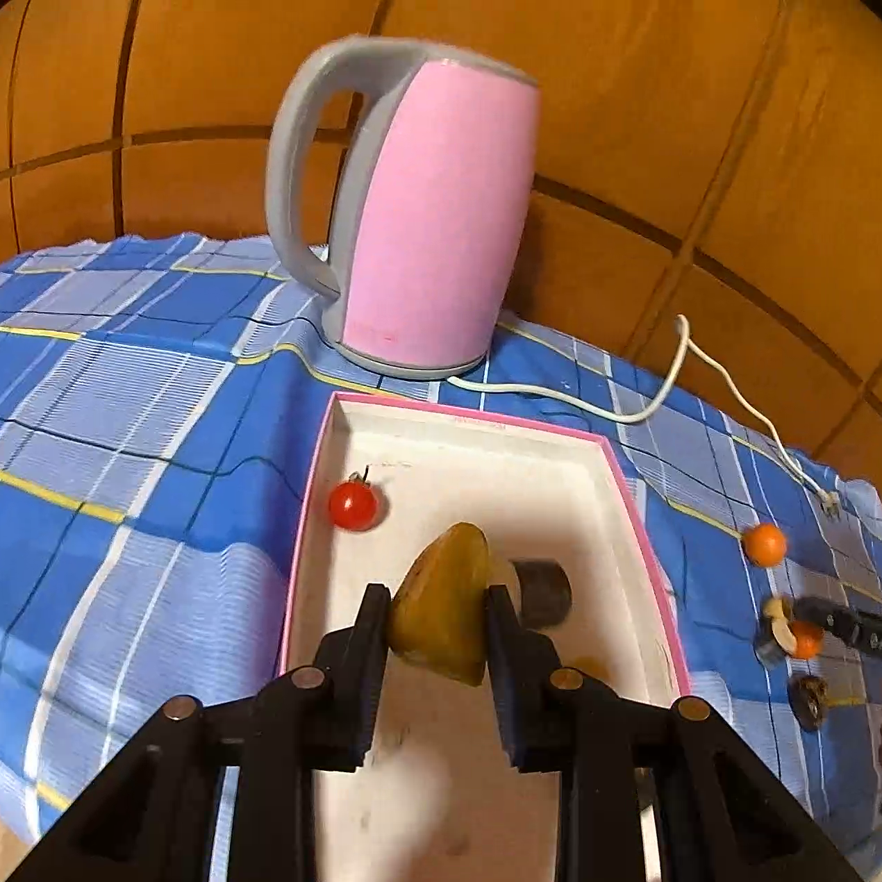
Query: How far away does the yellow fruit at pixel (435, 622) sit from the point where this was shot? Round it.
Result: 0.10 meters
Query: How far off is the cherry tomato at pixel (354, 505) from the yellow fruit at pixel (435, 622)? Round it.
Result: 0.12 meters
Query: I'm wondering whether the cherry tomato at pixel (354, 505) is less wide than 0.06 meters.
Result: yes
